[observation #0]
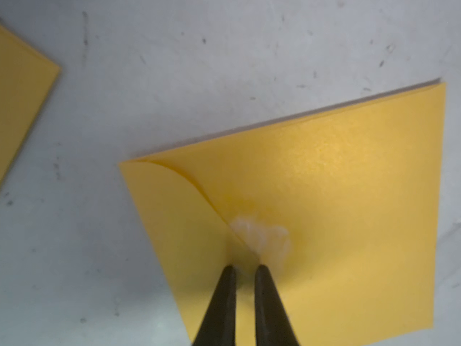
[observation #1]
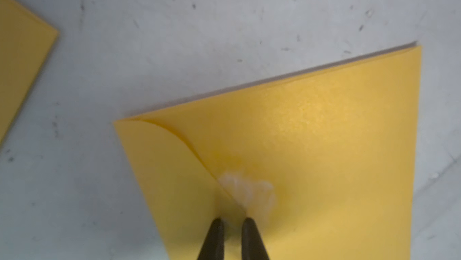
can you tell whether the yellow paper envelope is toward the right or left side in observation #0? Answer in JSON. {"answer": "right"}
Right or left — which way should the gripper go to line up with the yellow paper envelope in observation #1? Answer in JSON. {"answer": "right"}
